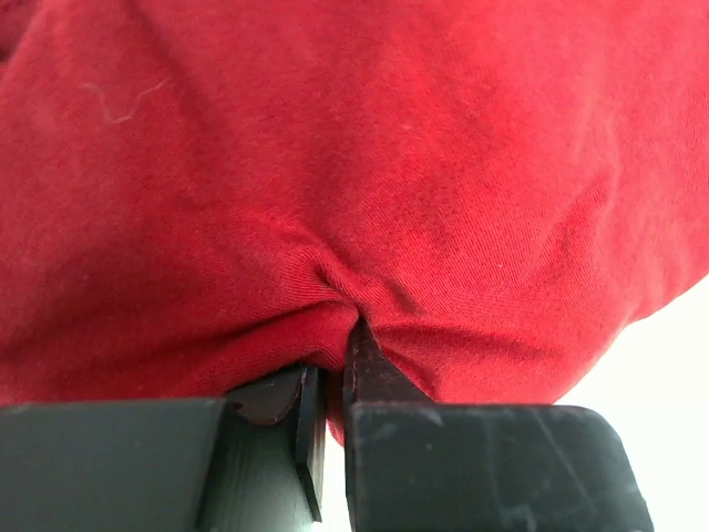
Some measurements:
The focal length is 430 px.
In terms of distance to the camera, between the surface at (412, 202) and the surface at (561, 248) the larger belongs to the surface at (561, 248).
In terms of distance to the camera, between the surface at (24, 427) and the surface at (352, 283) the larger belongs to the surface at (352, 283).
In terms of distance to the camera, between the surface at (120, 247) and the surface at (469, 376) the larger belongs to the surface at (469, 376).
In camera coordinates, the surface at (253, 317) has a depth of 0.100 meters.
